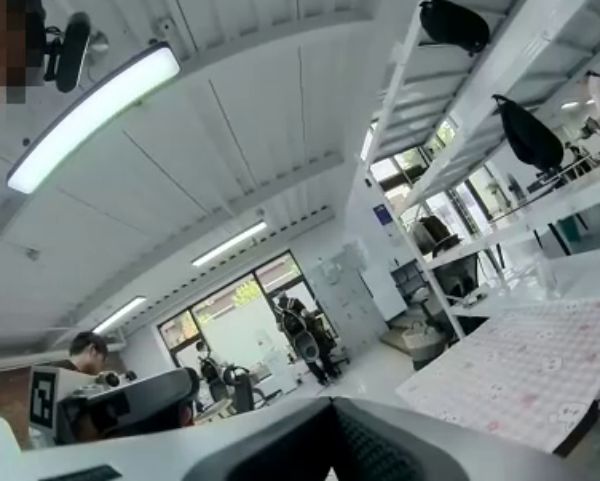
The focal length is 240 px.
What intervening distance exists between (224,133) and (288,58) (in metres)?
0.809

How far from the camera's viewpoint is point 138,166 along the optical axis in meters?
1.883

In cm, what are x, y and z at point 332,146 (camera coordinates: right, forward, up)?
(38.4, 296.6, 118.3)

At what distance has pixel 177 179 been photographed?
7.436 ft

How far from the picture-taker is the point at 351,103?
2306mm

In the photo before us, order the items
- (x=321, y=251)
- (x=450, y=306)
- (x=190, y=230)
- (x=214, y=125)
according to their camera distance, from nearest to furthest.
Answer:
(x=450, y=306)
(x=214, y=125)
(x=190, y=230)
(x=321, y=251)

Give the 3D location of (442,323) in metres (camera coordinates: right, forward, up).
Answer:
(1.208, 1.737, -0.683)

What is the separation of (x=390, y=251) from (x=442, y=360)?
344.2 cm

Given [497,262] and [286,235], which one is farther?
[286,235]

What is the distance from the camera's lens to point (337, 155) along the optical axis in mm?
3125

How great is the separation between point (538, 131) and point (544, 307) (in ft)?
2.193

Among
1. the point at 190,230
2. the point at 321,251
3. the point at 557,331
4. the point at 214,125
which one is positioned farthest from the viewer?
the point at 321,251

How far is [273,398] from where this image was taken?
3.614m

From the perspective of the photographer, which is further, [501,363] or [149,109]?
[149,109]

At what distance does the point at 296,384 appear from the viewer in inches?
145.25

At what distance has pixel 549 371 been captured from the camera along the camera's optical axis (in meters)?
0.366

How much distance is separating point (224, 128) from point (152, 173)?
0.730 m

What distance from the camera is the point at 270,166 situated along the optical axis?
282.3 centimetres

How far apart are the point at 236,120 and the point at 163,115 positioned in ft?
1.996

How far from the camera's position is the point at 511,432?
0.295 metres

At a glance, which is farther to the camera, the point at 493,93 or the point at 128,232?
the point at 128,232

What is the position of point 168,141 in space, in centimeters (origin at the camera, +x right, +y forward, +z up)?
(-105.8, 184.3, 80.9)

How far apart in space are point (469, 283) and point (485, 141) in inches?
45.40
